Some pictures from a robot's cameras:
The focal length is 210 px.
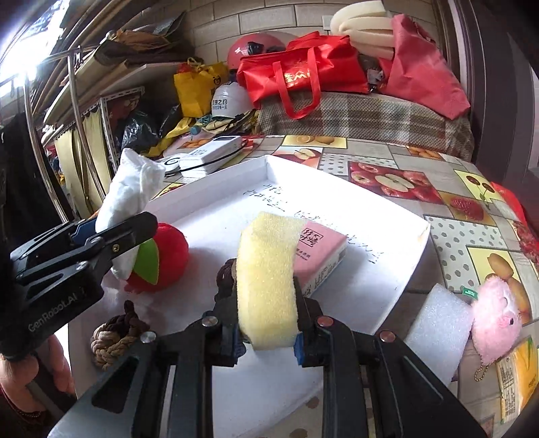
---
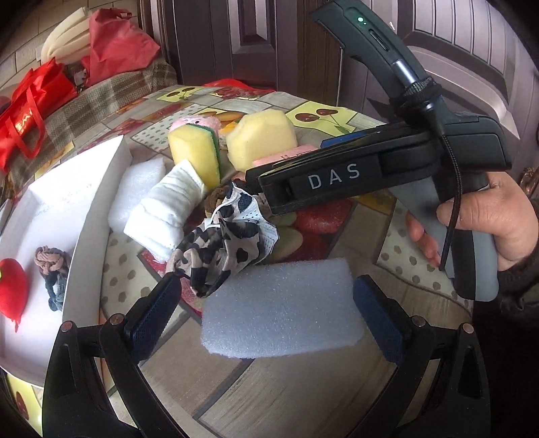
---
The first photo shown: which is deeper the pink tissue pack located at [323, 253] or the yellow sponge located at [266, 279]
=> The pink tissue pack is further away.
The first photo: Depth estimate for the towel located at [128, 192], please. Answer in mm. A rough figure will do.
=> The camera is 112 millimeters from the towel located at [128, 192].
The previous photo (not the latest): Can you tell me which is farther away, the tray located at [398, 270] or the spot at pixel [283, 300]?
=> My answer is the tray located at [398, 270].
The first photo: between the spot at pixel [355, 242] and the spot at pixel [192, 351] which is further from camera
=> Looks like the spot at pixel [355, 242].
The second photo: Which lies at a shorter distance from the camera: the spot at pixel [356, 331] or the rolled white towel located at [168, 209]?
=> Going with the spot at pixel [356, 331].
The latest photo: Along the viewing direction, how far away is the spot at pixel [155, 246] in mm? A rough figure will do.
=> 130 millimeters, roughly.
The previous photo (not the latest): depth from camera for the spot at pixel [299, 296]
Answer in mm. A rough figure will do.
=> Looks like 97 millimeters.
